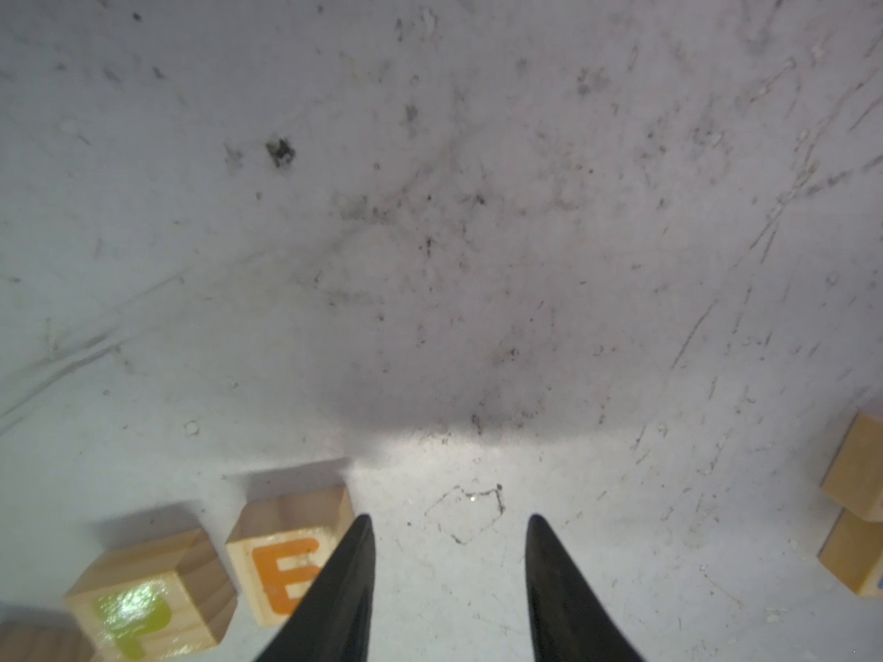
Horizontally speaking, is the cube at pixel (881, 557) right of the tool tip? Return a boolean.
True
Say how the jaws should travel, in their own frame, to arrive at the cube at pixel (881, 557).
0.147 m to the right; 0.036 m down; 0.018 m forward
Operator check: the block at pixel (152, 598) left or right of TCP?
Left
